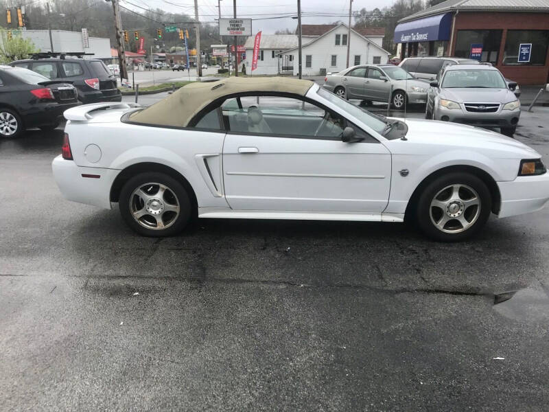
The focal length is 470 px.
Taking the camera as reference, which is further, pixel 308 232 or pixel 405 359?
pixel 308 232

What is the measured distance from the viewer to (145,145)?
446 cm

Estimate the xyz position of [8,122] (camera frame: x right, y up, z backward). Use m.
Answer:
(-5.75, 1.80, -10.09)

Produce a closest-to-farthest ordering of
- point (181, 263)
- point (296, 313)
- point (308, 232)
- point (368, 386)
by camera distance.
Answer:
1. point (368, 386)
2. point (296, 313)
3. point (181, 263)
4. point (308, 232)

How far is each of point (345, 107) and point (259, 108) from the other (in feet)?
2.94

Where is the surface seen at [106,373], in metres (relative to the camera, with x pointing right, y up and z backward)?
(-0.97, -0.97, -2.70)

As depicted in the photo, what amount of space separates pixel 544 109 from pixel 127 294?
60.8 feet

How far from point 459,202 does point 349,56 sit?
2337 inches

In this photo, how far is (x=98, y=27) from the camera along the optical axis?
201ft

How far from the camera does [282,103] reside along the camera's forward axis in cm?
468

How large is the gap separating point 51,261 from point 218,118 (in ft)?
6.62

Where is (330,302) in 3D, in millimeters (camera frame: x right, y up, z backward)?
(418, -720, -3486)

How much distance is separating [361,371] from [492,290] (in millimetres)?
1569

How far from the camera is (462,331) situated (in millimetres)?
3137

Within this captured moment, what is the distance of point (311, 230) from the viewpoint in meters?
4.97

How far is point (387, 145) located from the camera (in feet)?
14.2

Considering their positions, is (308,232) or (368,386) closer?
(368,386)

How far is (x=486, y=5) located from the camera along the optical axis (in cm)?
2716

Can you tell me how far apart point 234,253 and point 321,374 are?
74.6 inches

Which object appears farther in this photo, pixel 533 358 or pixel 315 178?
pixel 315 178

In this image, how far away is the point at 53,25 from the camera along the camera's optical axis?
62.2m

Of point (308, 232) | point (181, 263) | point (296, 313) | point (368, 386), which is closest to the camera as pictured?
point (368, 386)

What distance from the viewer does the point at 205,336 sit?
3.07 m
